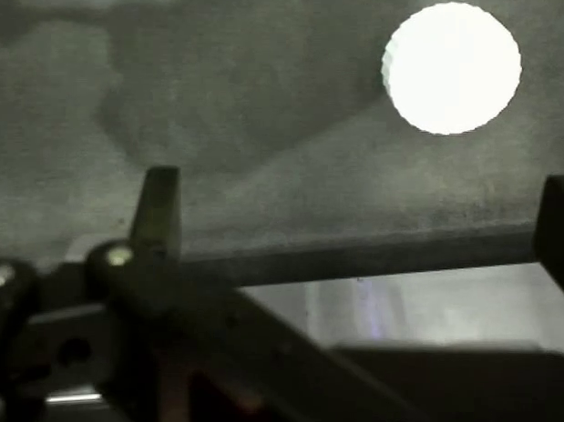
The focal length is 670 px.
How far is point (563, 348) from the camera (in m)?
0.25
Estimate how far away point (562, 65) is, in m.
0.28
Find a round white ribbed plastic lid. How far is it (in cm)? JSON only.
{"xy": [453, 52], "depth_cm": 26.8}
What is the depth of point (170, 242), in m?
0.13
